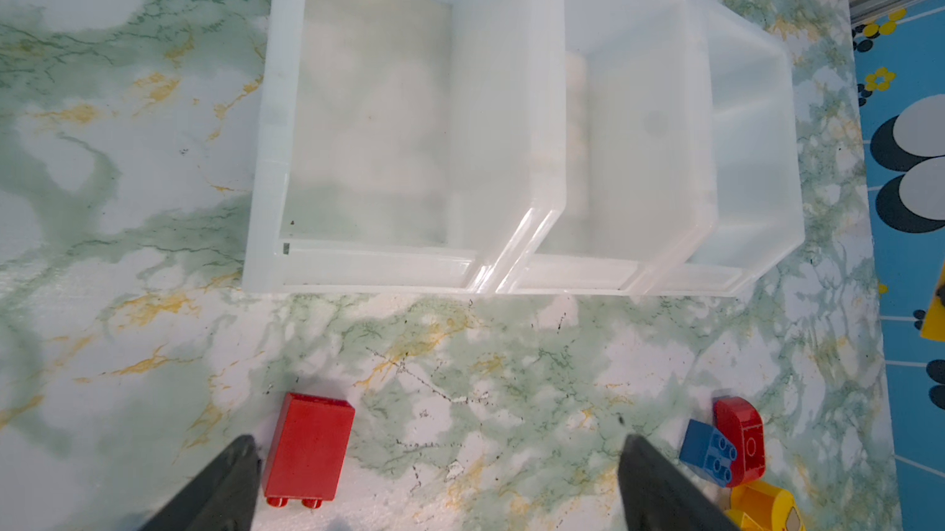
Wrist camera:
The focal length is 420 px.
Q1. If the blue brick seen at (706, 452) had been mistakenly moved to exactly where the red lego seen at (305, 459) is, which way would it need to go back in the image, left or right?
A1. Right

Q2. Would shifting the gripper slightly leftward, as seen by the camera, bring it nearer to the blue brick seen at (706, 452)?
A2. No

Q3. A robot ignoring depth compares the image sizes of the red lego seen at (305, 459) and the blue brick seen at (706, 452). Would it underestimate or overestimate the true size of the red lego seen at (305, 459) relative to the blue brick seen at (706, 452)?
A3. Overestimate

